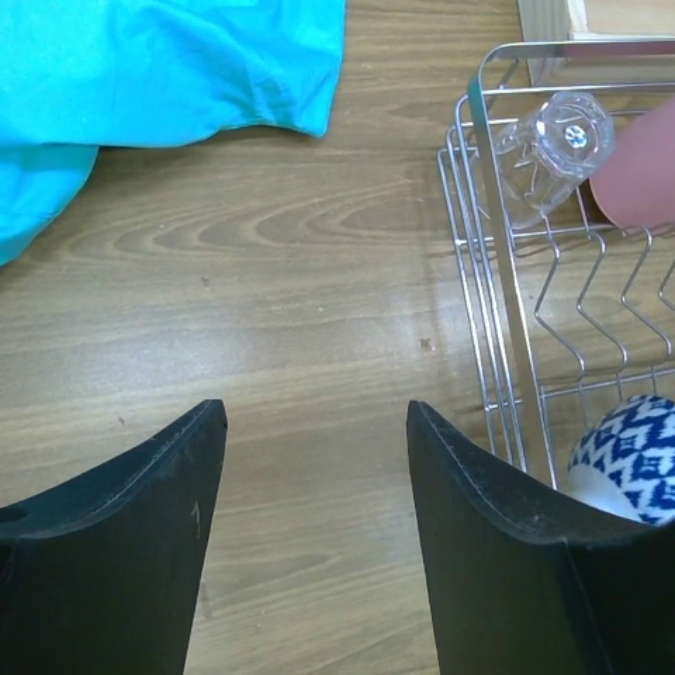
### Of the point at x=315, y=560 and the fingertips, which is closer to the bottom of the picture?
The point at x=315, y=560 is nearer the bottom of the picture than the fingertips.

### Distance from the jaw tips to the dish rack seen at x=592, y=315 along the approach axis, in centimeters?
19.5 cm forward.

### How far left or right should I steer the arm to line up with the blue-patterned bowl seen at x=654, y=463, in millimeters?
Approximately 153 mm to the right.

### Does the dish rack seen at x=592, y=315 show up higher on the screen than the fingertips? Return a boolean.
True.

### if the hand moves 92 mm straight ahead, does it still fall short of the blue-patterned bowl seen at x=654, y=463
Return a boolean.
false

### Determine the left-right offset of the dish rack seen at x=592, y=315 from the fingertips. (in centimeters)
From here, 19.5 cm to the right.

